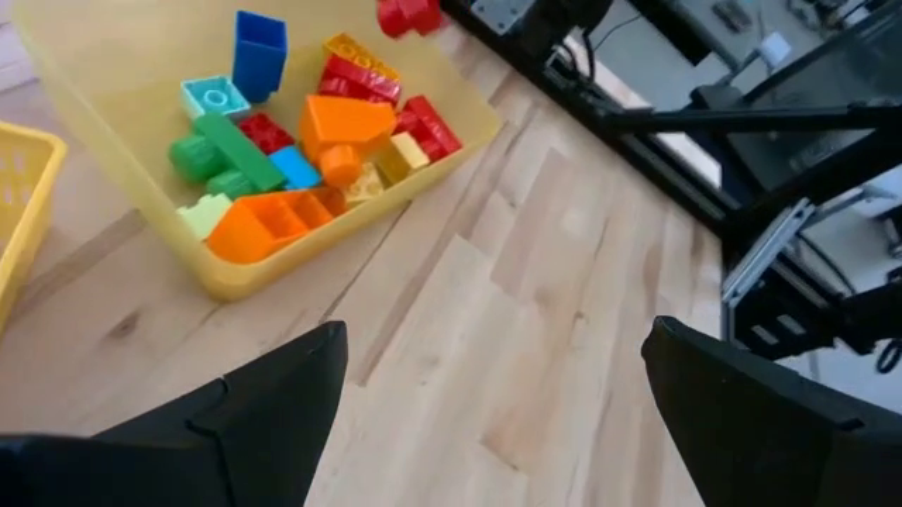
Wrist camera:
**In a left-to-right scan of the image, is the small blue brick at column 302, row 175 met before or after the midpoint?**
Before.

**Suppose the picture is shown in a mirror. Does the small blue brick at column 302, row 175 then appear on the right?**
Yes.

